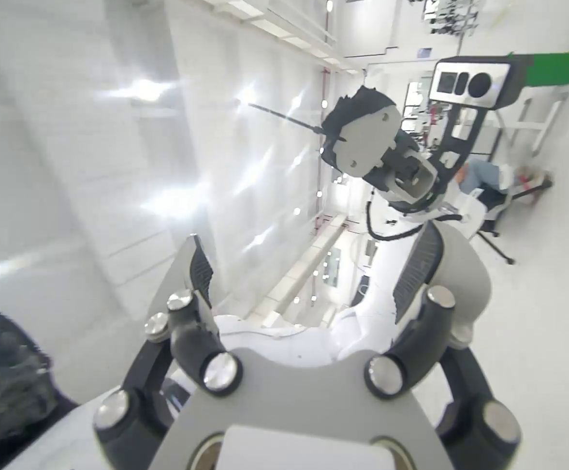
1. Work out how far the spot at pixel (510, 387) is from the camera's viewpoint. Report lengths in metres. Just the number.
1.21
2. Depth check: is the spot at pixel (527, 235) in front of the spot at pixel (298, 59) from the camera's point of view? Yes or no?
Yes.
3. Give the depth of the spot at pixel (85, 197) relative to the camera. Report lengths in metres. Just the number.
4.20
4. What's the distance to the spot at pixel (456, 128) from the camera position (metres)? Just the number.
0.20
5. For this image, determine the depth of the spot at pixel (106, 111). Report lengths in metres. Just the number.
3.94
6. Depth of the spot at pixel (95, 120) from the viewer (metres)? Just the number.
3.90
